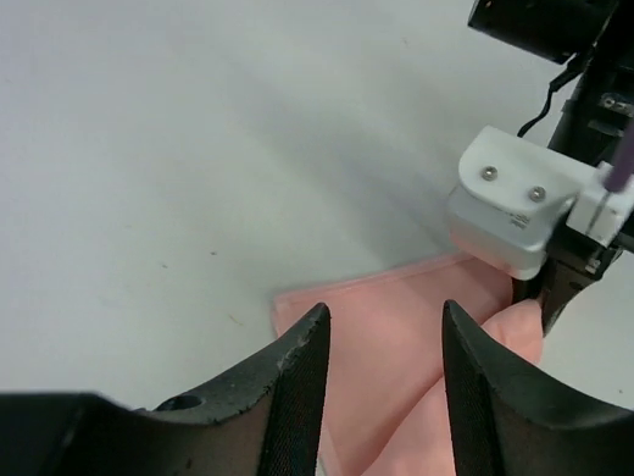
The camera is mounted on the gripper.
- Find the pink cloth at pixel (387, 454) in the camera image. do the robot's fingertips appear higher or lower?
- higher
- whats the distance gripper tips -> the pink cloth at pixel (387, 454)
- about 149 millimeters
